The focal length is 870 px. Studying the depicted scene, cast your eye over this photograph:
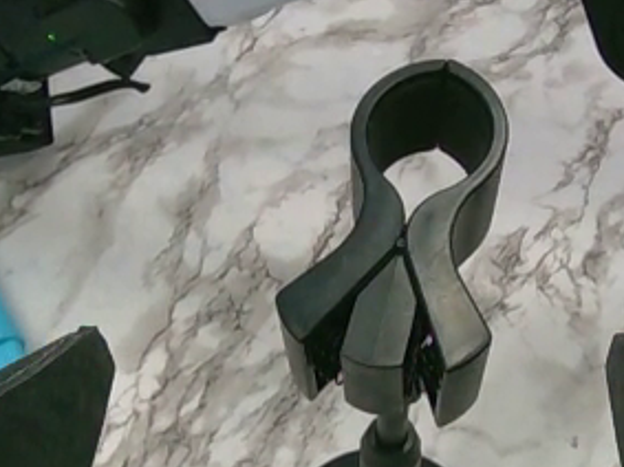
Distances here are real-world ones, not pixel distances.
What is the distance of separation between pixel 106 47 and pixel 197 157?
7.07 inches

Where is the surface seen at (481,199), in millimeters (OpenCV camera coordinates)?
(47, -9, 235)

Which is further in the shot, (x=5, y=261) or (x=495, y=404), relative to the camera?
(x=5, y=261)

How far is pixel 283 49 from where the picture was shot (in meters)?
0.684

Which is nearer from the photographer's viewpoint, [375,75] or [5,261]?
[5,261]

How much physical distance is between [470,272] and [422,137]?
29.6cm

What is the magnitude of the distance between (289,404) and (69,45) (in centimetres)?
22.8

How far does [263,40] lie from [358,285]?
506 millimetres

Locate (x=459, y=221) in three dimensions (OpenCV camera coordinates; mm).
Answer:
(39, -3, 225)

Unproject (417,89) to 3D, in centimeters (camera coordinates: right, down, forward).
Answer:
(3.1, -4.2, 25.3)

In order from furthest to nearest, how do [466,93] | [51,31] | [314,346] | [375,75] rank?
[375,75] > [51,31] > [466,93] > [314,346]

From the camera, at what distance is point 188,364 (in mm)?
518

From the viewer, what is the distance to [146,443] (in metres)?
0.488

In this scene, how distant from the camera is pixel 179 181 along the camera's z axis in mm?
604

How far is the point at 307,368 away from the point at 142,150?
16.82 inches

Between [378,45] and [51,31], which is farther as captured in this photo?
[378,45]

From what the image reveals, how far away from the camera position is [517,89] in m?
0.651

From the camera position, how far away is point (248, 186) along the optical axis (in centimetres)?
60.1

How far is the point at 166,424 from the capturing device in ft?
1.626

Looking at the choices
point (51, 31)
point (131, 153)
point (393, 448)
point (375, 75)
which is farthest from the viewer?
point (375, 75)

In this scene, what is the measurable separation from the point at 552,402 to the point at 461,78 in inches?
11.83

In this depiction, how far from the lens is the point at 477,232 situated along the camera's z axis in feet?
0.806

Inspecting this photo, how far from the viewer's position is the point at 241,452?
0.483 meters
